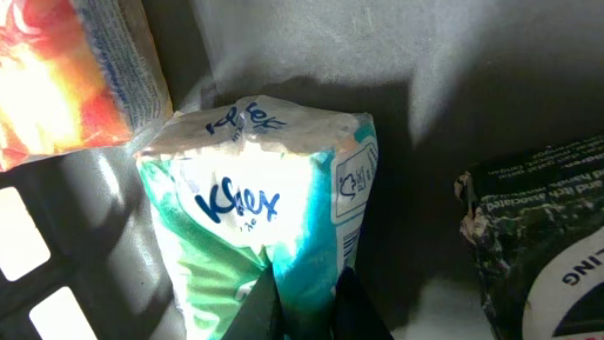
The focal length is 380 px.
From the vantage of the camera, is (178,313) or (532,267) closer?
(532,267)

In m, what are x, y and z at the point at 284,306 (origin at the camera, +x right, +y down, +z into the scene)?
(-0.004, 0.028, 0.080)

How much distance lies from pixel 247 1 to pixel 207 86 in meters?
0.02

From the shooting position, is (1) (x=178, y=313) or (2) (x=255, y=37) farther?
(1) (x=178, y=313)

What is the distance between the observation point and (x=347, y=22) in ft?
0.26

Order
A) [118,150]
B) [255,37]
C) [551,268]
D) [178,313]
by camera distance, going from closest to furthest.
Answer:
[551,268], [255,37], [118,150], [178,313]

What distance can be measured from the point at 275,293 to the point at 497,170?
2.02 inches

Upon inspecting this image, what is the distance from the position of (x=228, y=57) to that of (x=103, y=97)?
3.0 centimetres

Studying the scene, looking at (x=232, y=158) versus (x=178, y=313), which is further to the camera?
(x=178, y=313)

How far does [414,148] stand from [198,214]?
0.167ft

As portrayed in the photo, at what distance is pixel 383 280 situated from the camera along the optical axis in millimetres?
104

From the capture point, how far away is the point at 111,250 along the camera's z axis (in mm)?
130

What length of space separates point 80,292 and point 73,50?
8.5 centimetres

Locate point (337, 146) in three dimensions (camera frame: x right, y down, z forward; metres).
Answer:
(0.007, -0.004, 0.070)

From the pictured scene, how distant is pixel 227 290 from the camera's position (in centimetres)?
9.3

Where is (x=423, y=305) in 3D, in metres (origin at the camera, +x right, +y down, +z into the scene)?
(0.032, 0.036, 0.103)

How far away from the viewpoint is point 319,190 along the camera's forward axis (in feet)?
0.23

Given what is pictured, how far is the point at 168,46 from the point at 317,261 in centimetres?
6.5

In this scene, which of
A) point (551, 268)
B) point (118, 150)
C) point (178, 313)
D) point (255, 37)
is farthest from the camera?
point (178, 313)

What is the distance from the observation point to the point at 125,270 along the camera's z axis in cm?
13.3

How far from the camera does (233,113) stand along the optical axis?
0.293 ft

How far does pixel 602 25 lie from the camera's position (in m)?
0.07

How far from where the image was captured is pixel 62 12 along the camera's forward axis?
0.234ft
